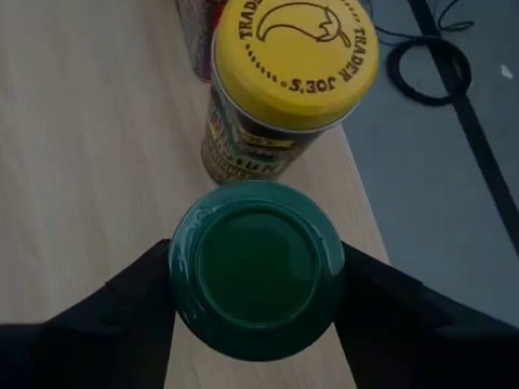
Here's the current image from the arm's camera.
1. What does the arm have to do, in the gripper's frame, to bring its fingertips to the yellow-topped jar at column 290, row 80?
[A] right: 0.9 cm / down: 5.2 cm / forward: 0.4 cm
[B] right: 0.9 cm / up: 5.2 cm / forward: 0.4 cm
[B]
